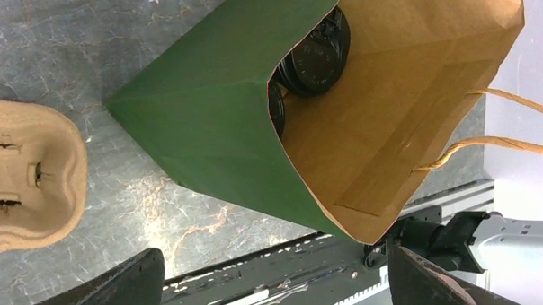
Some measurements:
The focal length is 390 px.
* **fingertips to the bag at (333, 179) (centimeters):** 14.1
